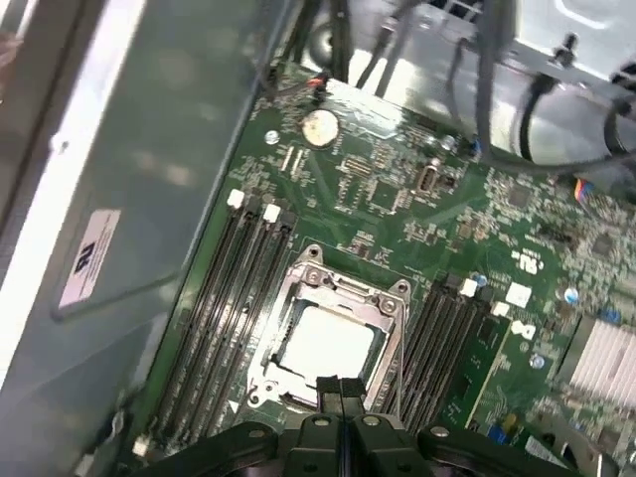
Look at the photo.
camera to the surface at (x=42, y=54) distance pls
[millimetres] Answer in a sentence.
The surface at (x=42, y=54) has a depth from the camera of 76 millimetres.
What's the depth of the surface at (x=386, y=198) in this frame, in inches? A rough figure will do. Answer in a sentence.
The distance from the camera to the surface at (x=386, y=198) is 9 inches.
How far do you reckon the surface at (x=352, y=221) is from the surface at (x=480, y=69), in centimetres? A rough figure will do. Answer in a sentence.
Measured in 3D, the distance from the surface at (x=352, y=221) to the surface at (x=480, y=69) is 10 centimetres.
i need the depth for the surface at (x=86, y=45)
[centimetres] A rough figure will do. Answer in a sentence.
The estimated depth of the surface at (x=86, y=45) from the camera is 8 centimetres.
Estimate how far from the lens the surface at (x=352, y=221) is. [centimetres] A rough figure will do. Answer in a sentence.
The camera is separated from the surface at (x=352, y=221) by 23 centimetres.
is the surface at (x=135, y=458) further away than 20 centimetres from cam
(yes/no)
Yes
